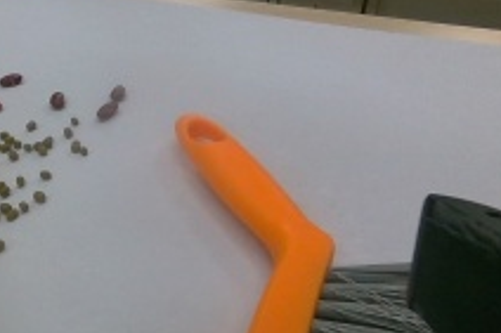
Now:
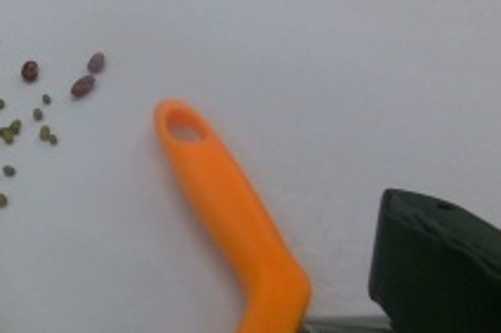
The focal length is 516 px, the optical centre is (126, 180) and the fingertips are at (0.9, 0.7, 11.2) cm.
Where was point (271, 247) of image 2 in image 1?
[294, 218]
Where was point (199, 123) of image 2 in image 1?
[219, 130]
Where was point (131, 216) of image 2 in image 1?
[160, 207]
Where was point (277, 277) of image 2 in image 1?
[302, 241]
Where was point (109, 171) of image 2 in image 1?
[138, 174]
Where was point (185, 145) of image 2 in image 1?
[207, 145]
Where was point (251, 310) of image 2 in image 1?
[279, 271]
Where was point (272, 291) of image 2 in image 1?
[298, 253]
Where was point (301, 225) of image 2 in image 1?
[318, 210]
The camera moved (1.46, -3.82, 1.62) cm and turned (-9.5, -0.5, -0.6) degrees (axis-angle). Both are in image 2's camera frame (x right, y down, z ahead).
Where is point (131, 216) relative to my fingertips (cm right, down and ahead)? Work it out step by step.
Same point in image 1: (160, 207)
Lens distortion: small
With the camera's turn undone = (160, 207) rotated by (9.5, 0.5, 0.6) degrees = (165, 122)
Disparity in y = 122 - 216 = -94 px
Pixels from centre = 122 - 180 = -58 px
Depth = (focal length * move down - pixels from centre * move ahead) / disparity = (516 * (-3.82) - (-58) * 1.62) / (-94) = (-1971.12 - (-93.96)) / (-94) = -1877.16 / (-94) = 20.0 cm
Right of the camera = (x - centre x) * depth / focal length = (131 - 126) * 20.0 / 516 = 0.2 cm
Down from the camera = (y - centre y) * depth / focal length = (216 - 180) * 20.0 / 516 = 1.4 cm
From the fingertips = (right, down, depth) - fingertips = (0.2, 1.4, 20.0) - (0.9, 0.7, 11.2) = (-0.7, 0.7, 8.8) cm
Would closing now pinch that exact spot? no
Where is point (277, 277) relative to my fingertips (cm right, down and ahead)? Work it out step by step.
Same point in image 1: (302, 241)
Lens distortion: small
With the camera's turn undone = (302, 241) rotated by (9.5, 0.5, 0.6) degrees = (306, 157)
Disparity in y = 157 - 277 = -120 px
Pixels from centre = 157 - 180 = -23 px
Depth = (focal length * move down - pixels from centre * move ahead) / disparity = (516 * (-3.82) - (-23) * 1.62) / (-120) = (-1971.12 - (-37.26)) / (-120) = -1933.86 / (-120) = 16.1 cm
Right of the camera = (x - centre x) * depth / focal length = (277 - 126) * 16.1 / 516 = 4.7 cm
Down from the camera = (y - centre y) * depth / focal length = (277 - 180) * 16.1 / 516 = 3.0 cm
From the fingertips = (right, down, depth) - fingertips = (4.7, 3.0, 16.1) - (0.9, 0.7, 11.2) = (3.8, 2.3, 4.9) cm
Would closing now pinch that exact spot? no
